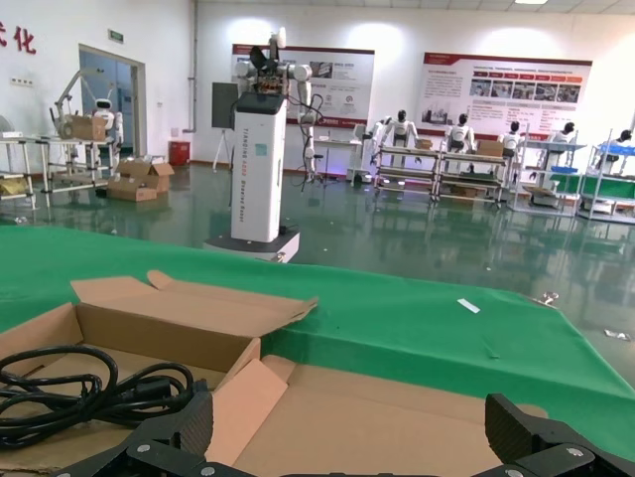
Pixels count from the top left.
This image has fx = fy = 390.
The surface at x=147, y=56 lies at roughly 19 ft from the camera.
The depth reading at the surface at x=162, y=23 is 20 ft.
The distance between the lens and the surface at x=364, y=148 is 20 ft.
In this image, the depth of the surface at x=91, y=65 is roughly 17 ft.
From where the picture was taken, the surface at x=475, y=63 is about 19 ft away.
